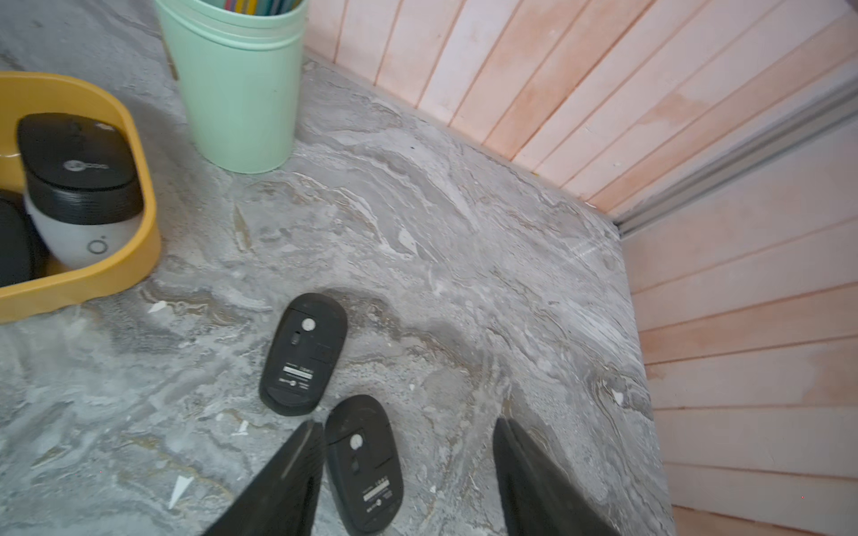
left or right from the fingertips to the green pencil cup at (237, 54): left
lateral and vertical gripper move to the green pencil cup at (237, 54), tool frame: left: 134 millimeters; up: 119 millimeters
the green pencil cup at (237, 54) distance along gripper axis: 205 millimeters
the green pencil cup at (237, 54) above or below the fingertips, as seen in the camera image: above
